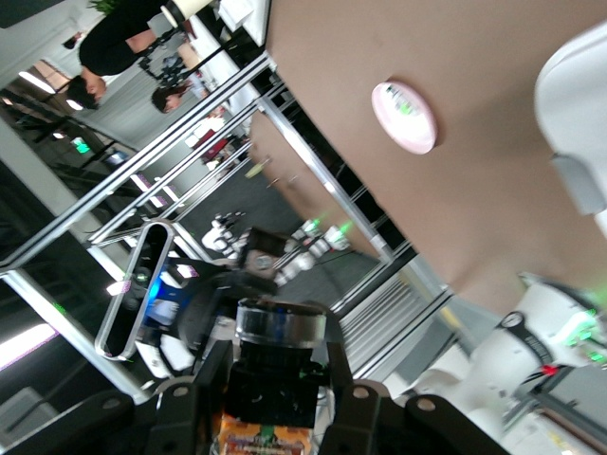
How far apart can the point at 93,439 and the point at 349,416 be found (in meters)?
0.069

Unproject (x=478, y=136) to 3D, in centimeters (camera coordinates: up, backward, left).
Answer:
(16.8, -66.5, -31.4)

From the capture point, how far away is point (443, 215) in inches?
40.62

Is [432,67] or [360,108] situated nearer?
[432,67]

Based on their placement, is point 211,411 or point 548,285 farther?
point 548,285

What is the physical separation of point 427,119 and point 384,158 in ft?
1.159

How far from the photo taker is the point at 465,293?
1344mm

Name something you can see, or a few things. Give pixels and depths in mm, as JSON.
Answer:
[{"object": "switch", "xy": [276, 384], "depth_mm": 134}]

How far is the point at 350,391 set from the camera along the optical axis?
11.6 cm

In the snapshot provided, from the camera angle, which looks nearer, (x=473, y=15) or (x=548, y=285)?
(x=473, y=15)

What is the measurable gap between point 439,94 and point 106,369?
1.405 m

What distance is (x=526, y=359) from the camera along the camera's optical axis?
0.763m

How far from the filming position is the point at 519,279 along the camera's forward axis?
0.917m

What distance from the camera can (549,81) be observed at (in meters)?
0.290

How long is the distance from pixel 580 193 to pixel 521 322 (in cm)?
57.3

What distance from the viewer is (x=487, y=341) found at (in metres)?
0.822

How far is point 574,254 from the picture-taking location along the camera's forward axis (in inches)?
26.61

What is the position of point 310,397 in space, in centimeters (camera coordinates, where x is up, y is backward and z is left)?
(-6.2, -13.4, -0.2)
